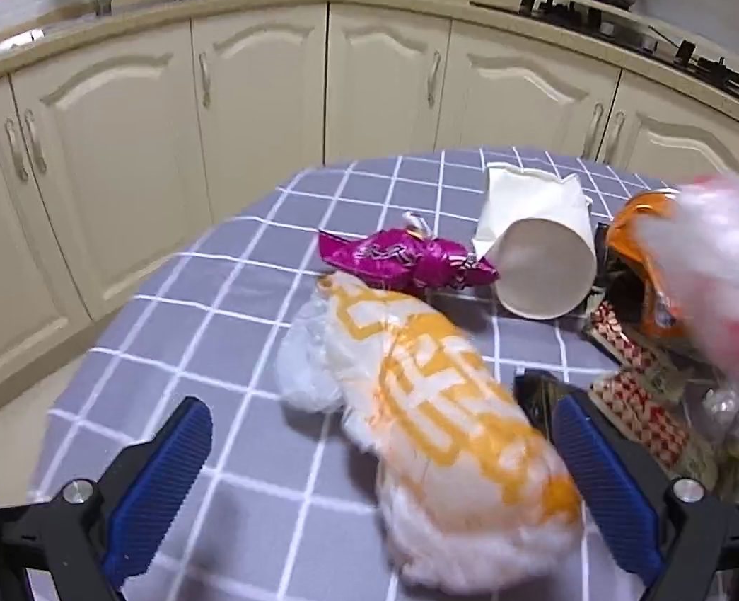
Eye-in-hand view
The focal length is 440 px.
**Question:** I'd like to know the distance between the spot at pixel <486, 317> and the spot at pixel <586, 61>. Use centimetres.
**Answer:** 78.4 centimetres.

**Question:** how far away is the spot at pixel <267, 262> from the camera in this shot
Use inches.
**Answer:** 9.1 inches.

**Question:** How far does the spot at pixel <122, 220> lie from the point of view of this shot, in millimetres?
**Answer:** 934 millimetres.

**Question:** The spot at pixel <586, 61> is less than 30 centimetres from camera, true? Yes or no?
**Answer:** No.

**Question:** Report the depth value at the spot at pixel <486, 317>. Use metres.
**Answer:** 0.211 metres.

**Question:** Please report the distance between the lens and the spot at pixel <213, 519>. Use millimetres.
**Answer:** 132 millimetres.

